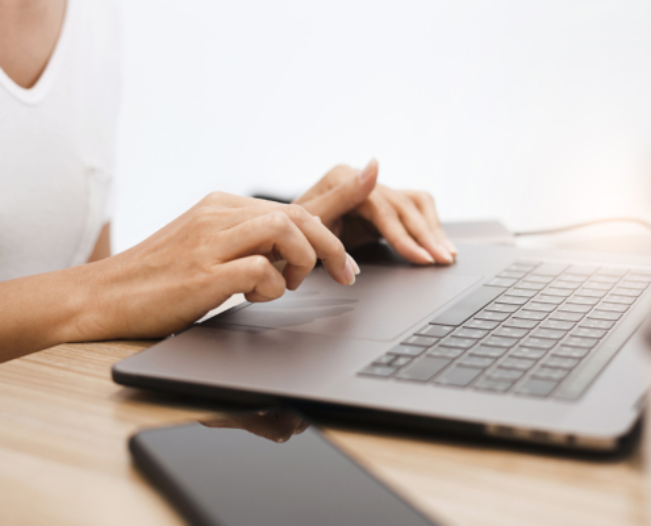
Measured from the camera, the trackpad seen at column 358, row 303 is 24.7 in away.
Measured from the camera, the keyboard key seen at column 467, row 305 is 23.6 in away.
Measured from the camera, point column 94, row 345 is 23.6 in away.
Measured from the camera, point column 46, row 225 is 34.9 in away.
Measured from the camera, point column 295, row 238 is 23.1 in away.
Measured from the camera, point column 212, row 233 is 23.5 in away.
